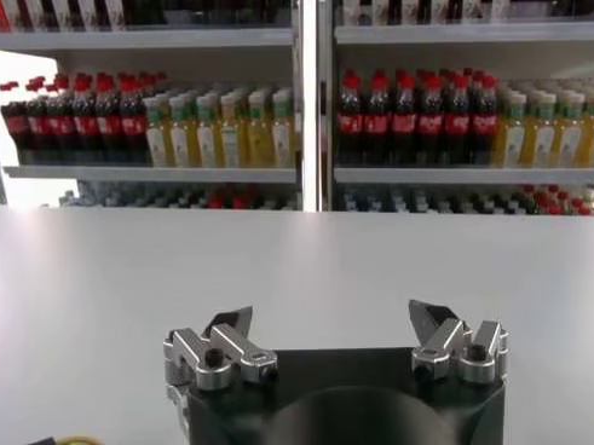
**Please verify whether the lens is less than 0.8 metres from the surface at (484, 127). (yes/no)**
no

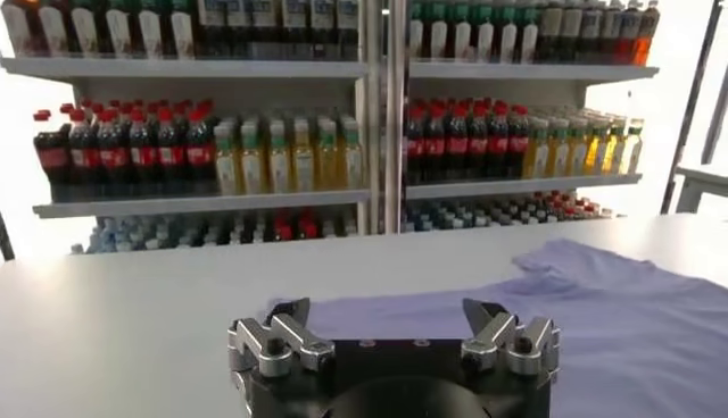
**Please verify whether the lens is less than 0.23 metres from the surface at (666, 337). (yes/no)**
no

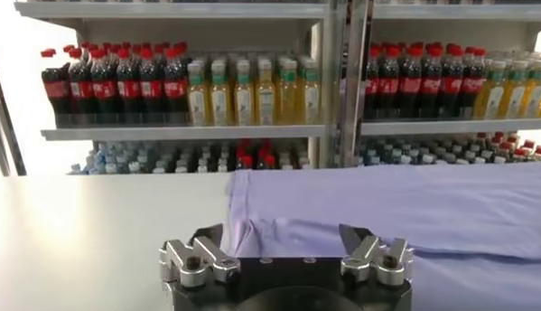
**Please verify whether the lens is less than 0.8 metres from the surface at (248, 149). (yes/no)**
no

